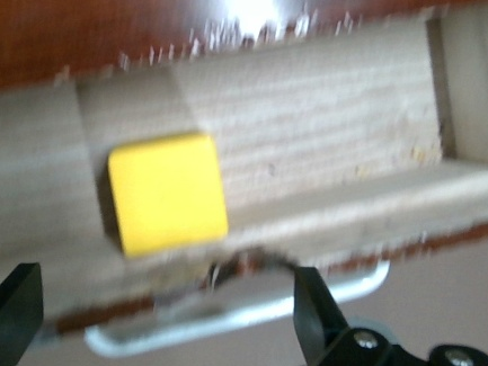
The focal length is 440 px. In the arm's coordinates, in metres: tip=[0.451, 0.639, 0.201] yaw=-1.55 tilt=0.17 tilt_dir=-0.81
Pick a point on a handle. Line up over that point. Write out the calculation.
Handle: pixel (232, 321)
Going straight down, the gripper lands at: (166, 247)
Offset right in the image ≈ 0.035 m
Offset up in the image ≈ -0.047 m
Image right, in the arm's axes = (cos(yaw), sin(yaw)) = (cos(-1.55), sin(-1.55)) = (0.021, -1.000)
Image up, in the arm's axes = (-sin(yaw), cos(yaw)) = (1.000, 0.021)
Move = offset right × image right + offset up × image up = 0.035 × (0.021, -1.000) + (-0.047) × (1.000, 0.021) = (-0.046, -0.036) m
New position = tip + move = (0.451, 0.639) + (-0.046, -0.036) = (0.405, 0.603) m
Distance to move = √((-0.046)² + (-0.036)²) = 0.058 m
Lined up already (within 0.02 m)? 0.058 ≥ 0.02, so no
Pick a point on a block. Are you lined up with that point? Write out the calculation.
Block: pixel (167, 193)
Going straight down, the gripper lands at: (166, 247)
Offset right in the image ≈ 0.001 m
Offset up in the image ≈ 0.026 m
Image right, in the arm's axes = (cos(yaw), sin(yaw)) = (cos(-1.55), sin(-1.55)) = (0.021, -1.000)
Image up, in the arm's axes = (-sin(yaw), cos(yaw)) = (1.000, 0.021)
Move = offset right × image right + offset up × image up = 0.001 × (0.021, -1.000) + 0.026 × (1.000, 0.021) = (0.026, 0.000) m
New position = tip + move = (0.451, 0.639) + (0.026, 0.000) = (0.477, 0.639) m
Distance to move = √(0.026² + 0.000²) = 0.026 m
Lined up (within 0.02 m)? 0.026 ≥ 0.02, so no
